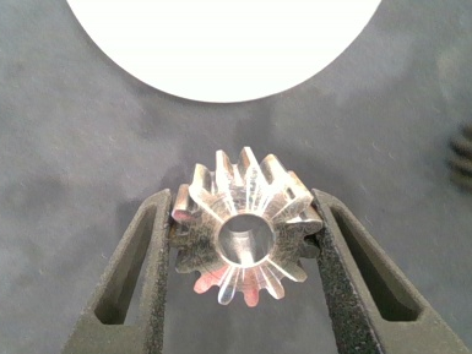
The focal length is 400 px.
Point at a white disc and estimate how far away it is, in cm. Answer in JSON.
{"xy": [220, 50], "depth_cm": 16.8}
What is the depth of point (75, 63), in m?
0.179
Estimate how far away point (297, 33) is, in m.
0.164
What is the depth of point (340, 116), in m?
0.178
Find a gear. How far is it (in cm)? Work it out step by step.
Position in the image: (237, 244)
Opposite edges: (220, 303), (265, 158)
Apparent size = sqrt((265 - 220)^2 + (303 - 158)^2) = 152 px
True size: about 4.4 cm
Distance = focal length * true size / apparent size = 400 * 4.4 / 152 = 11.6 cm
